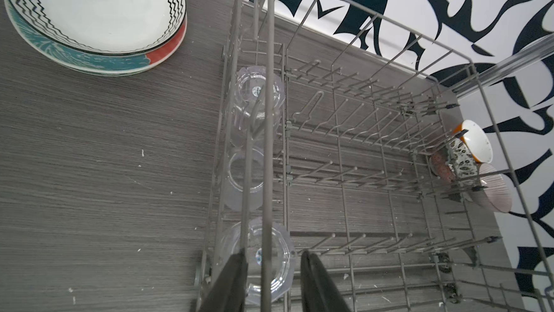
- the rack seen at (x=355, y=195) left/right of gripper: right
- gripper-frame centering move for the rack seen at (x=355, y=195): right 17 centimetres; down 18 centimetres
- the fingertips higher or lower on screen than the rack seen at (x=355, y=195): lower
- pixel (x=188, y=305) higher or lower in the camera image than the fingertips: lower
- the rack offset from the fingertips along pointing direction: 27 centimetres
